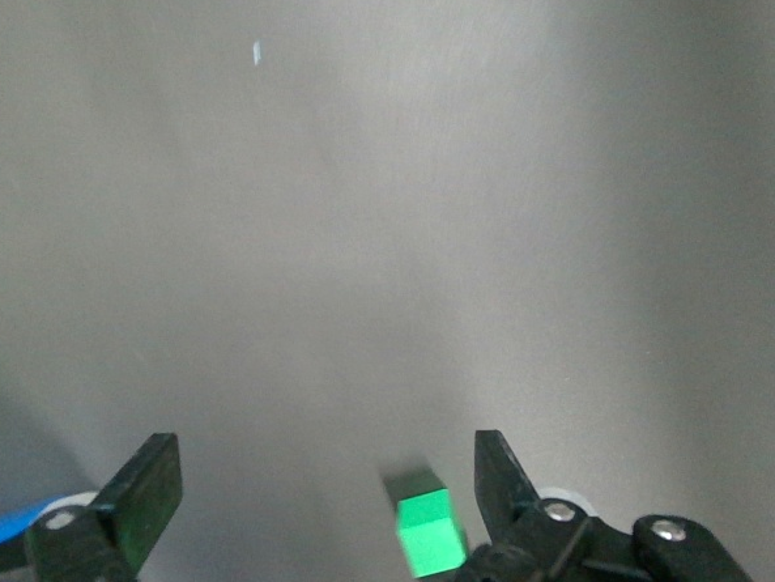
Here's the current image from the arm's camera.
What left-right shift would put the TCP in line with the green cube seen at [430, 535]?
Right 2.1 inches
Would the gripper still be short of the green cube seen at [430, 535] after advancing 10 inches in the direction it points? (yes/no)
No
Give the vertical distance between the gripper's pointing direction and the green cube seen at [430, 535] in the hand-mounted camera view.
Down 4.5 inches
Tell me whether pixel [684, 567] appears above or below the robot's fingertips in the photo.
Below
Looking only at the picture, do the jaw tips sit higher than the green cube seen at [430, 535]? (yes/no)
Yes
